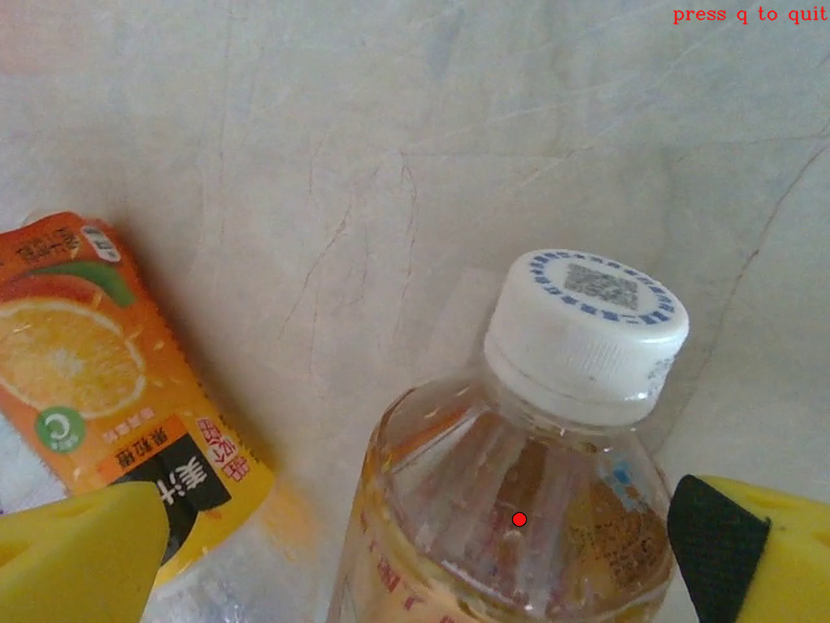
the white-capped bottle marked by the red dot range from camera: 3.4 inches
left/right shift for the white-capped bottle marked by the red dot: right 0.7 inches
